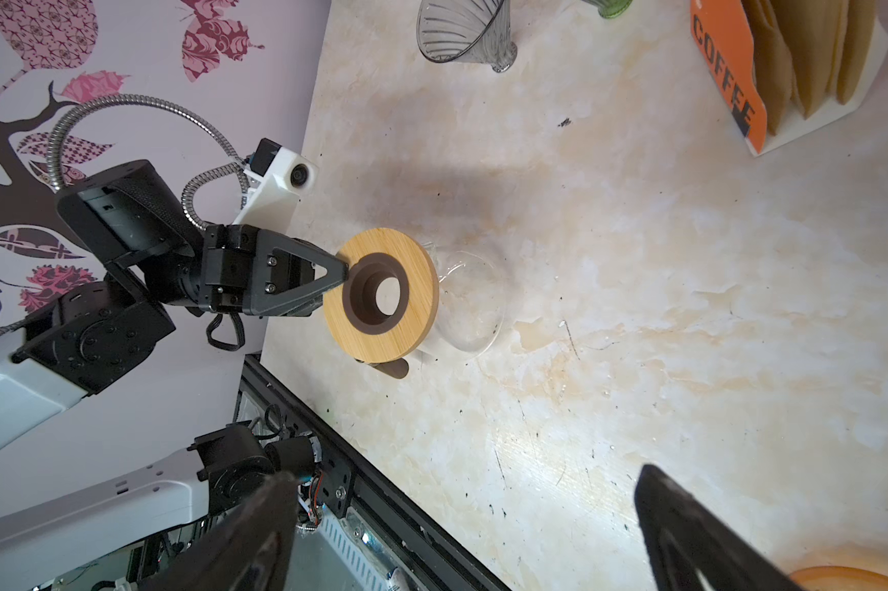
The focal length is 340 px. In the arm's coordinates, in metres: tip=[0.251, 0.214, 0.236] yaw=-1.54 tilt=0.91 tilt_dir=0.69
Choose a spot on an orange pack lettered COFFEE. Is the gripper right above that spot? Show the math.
Orange pack lettered COFFEE: pixel (719, 22)
Where the gripper would land: (638, 407)
Gap right in the picture ≈ 0.082 m
Gap up in the picture ≈ 0.223 m
Picture right, in the arm's axes = (cos(yaw), sin(yaw)) = (cos(-1.54), sin(-1.54)) = (0.031, -1.000)
Picture up, in the arm's axes = (-sin(yaw), cos(yaw)) = (1.000, 0.031)
Move = gap right × picture right + gap up × picture up = 0.082 × (0.031, -1.000) + 0.223 × (1.000, 0.031) = (0.226, -0.075) m
New position = tip + move = (0.251, 0.214) + (0.226, -0.075) = (0.477, 0.139) m
Distance to move = √(0.226² + (-0.075)²) = 0.238 m
Lined up (within 0.02 m)? 0.238 ≥ 0.02, so no
